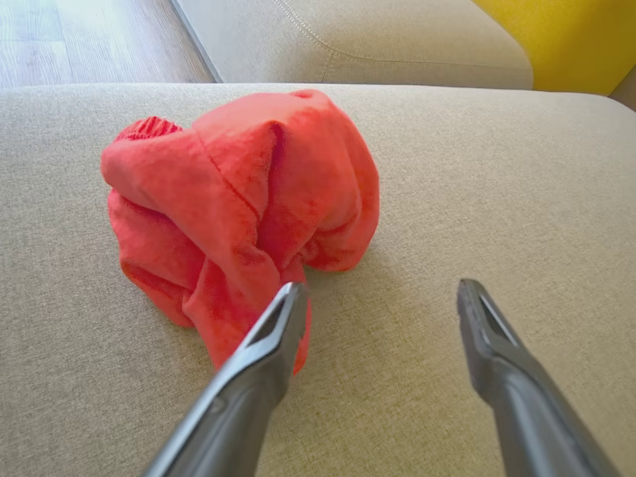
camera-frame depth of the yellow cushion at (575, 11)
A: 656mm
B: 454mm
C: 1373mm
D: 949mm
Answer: A: 656mm
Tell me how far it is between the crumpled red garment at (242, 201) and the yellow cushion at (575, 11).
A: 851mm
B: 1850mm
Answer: A: 851mm
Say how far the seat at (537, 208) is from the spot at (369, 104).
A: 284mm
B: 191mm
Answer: B: 191mm
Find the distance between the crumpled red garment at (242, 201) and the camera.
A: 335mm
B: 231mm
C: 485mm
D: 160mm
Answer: D: 160mm
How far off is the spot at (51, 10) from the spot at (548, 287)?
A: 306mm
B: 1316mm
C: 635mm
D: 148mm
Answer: B: 1316mm
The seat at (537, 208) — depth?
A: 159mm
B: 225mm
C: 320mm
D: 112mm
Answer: C: 320mm
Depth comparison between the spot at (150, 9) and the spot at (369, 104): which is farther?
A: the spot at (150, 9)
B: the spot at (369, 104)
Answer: A: the spot at (150, 9)
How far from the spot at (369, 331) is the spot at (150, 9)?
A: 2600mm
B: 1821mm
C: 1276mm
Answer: C: 1276mm
